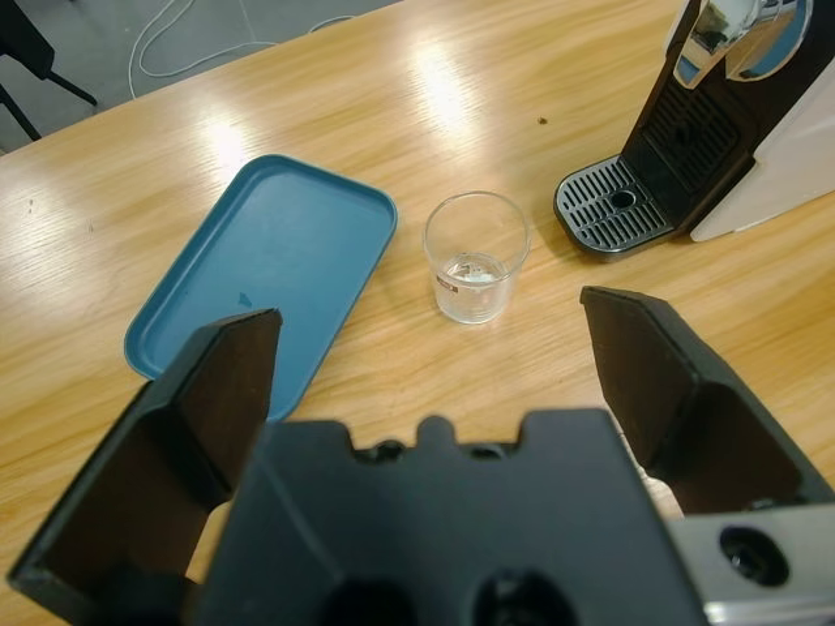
Prompt: In this image, is the grate at pixel [604, 208] narrower than 0.041 m?
[a] No
[b] Yes
Response: a

